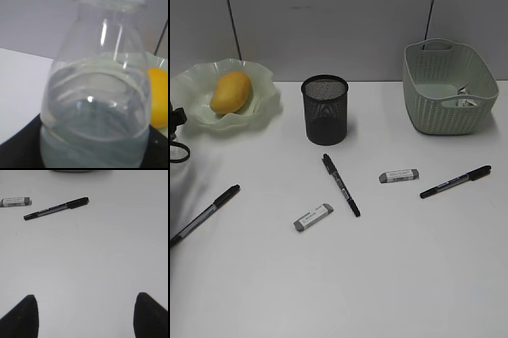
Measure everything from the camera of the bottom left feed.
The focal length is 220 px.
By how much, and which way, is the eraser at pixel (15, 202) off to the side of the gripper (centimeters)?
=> Left 14.0 cm
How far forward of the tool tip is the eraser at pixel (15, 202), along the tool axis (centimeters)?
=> 36.8 cm
